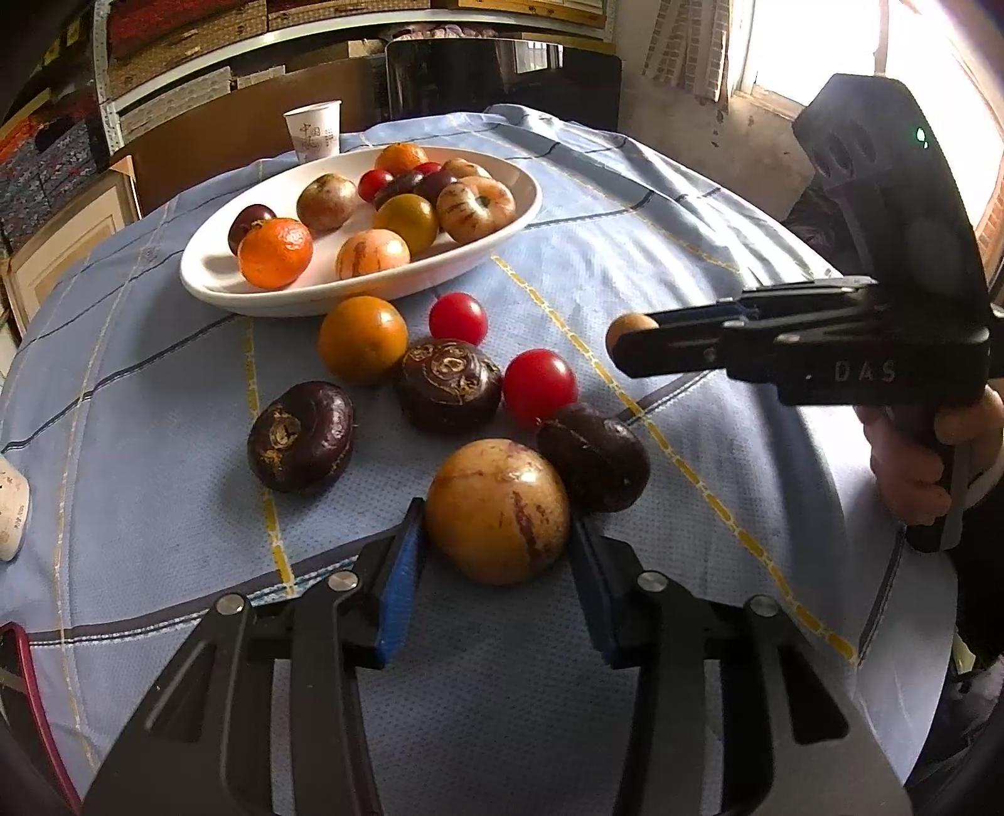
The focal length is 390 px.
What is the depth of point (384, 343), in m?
0.147
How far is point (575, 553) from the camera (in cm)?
10.4
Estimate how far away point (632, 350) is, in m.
0.142
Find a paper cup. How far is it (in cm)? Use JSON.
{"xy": [315, 125], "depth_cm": 32.7}
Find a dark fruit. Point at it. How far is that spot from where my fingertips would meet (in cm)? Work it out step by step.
Where the fingertips would meet: pixel (495, 514), depth ≈ 13.1 cm
Dark fruit: pixel (601, 460), depth ≈ 11.0 cm
Ahead = object depth - fingertip depth = 11.0 - 13.1 = -2.1 cm
Right of the fingertips ≈ 3.1 cm
Down from the fingertips ≈ -2.1 cm
Straight-line distance = sqrt(ahead^2 + right^2 + down^2) = sqrt((-2.1)^2 + 3.1^2 + (-2.1)^2) = 4.3 cm
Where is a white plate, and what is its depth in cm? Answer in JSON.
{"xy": [211, 276], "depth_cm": 19.2}
